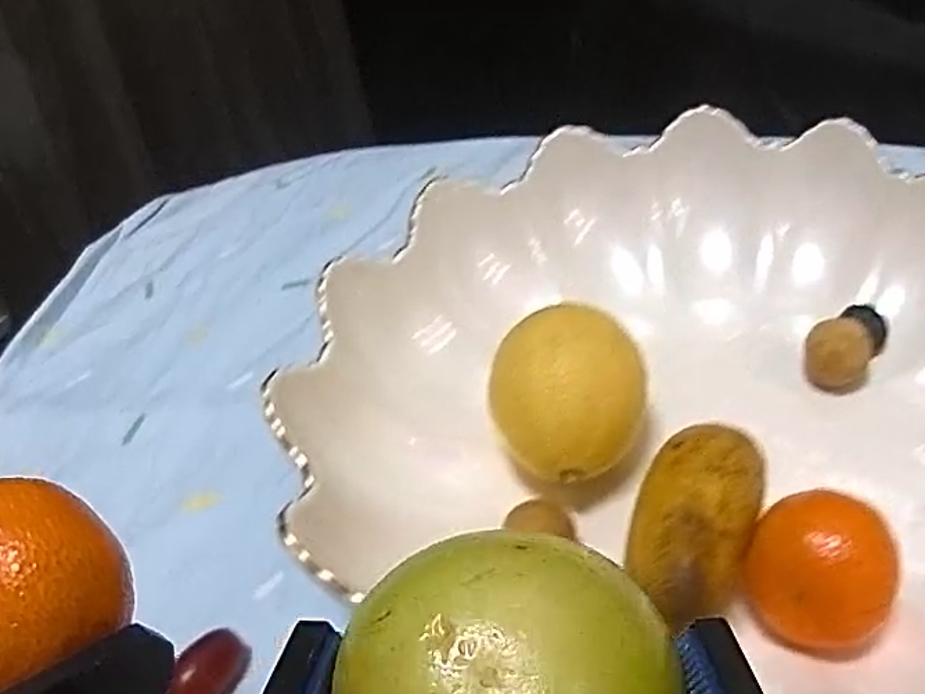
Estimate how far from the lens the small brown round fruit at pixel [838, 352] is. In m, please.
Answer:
0.29m
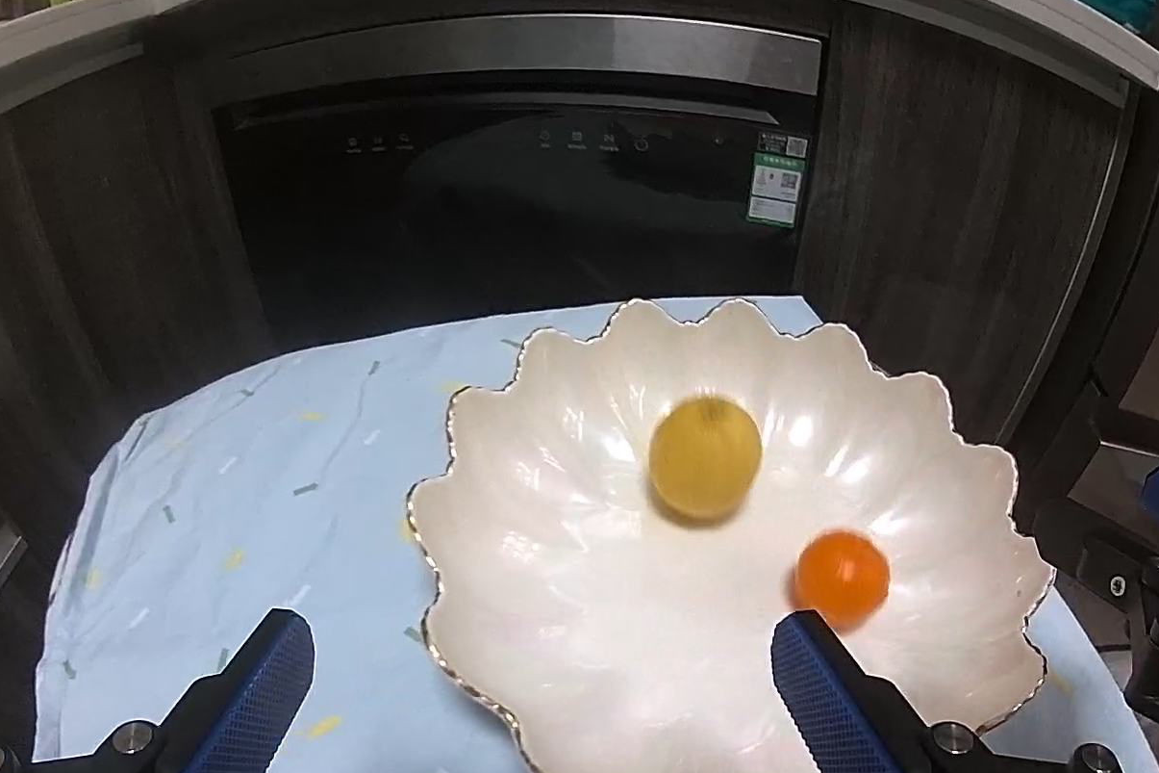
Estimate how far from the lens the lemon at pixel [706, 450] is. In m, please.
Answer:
0.26m
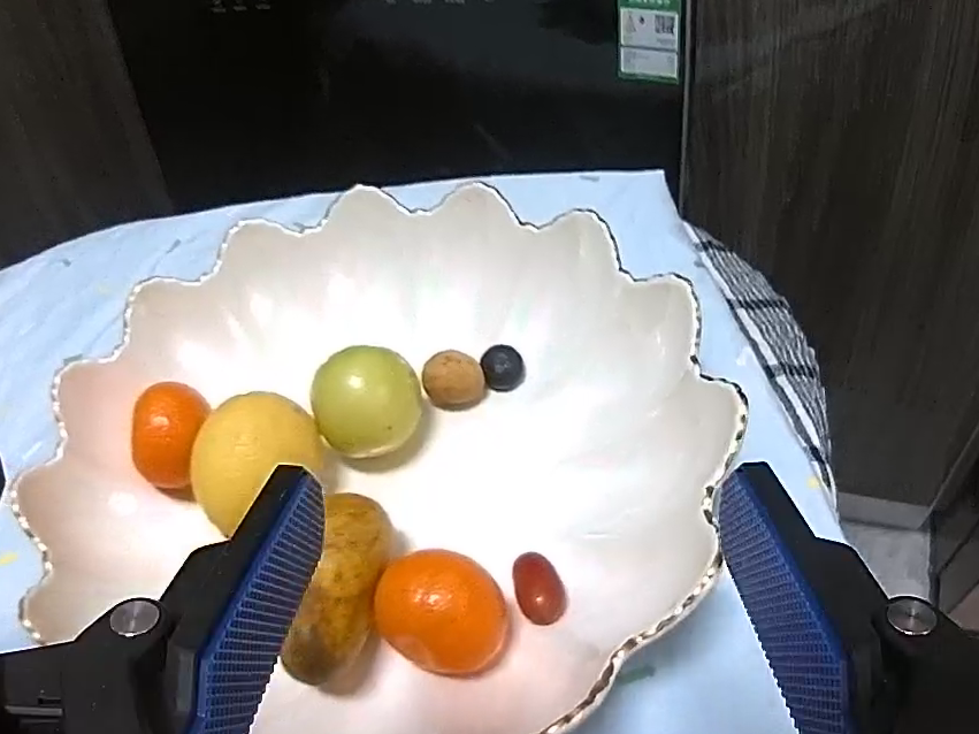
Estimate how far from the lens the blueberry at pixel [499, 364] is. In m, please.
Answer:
0.32m
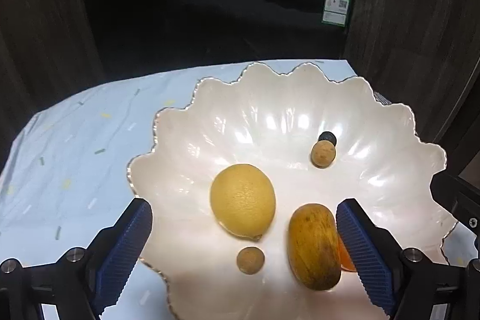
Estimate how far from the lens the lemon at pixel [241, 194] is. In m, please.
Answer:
0.19m
